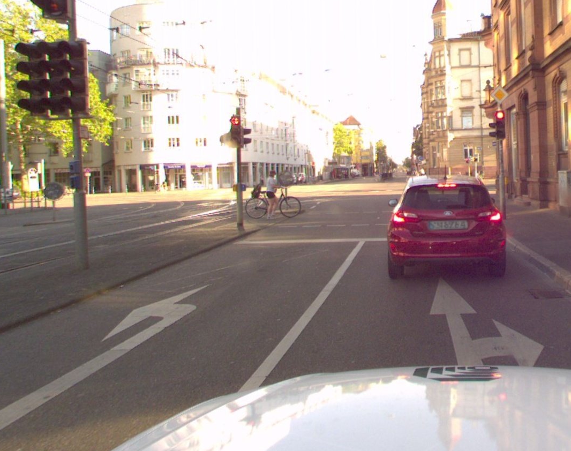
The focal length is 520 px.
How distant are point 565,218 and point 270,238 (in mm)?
7591

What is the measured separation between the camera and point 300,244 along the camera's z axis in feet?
38.1

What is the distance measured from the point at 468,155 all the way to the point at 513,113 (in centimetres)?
4355

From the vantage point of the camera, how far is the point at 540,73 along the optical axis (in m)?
15.2

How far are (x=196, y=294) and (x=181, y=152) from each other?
65059mm

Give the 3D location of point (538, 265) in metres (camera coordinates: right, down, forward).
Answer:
(3.91, 0.68, 7.51)

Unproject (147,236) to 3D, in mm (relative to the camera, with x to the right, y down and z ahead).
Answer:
(-3127, 189, 14688)

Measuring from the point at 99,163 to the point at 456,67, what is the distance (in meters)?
49.6

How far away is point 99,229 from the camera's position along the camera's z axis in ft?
58.0

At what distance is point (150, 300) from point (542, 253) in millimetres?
5788

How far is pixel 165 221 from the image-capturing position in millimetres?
19698

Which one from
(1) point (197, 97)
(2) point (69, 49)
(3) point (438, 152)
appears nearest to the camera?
(2) point (69, 49)

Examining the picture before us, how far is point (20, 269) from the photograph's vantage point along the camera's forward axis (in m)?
10.3

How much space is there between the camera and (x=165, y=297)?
24.5ft

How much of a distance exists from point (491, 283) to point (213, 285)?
3.84 meters

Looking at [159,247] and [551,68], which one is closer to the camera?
[159,247]

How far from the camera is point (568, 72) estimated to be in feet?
42.2

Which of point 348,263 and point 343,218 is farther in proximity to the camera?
point 343,218

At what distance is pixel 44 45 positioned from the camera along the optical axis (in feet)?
28.9

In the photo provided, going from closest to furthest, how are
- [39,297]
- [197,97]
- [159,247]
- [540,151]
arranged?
[39,297] < [159,247] < [540,151] < [197,97]

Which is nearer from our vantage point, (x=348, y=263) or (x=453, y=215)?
(x=453, y=215)

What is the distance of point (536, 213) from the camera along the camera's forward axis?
47.0 feet

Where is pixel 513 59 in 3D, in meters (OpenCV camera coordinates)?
(8.83, -6.43, 18.48)
